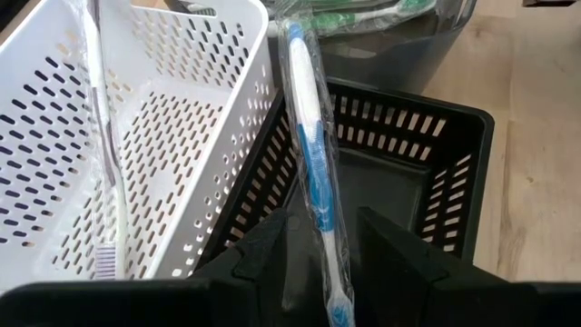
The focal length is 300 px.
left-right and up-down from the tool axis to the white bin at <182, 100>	Left by 10.1cm, up by 2.4cm.
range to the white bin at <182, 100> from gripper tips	17.8cm.
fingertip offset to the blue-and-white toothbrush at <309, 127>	Left by 0.2cm, up by 2.1cm, forward by 5.9cm.
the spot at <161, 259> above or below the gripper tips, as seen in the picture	Below.
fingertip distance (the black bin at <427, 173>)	11.1cm.
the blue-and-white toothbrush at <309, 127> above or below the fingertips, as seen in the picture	Above.
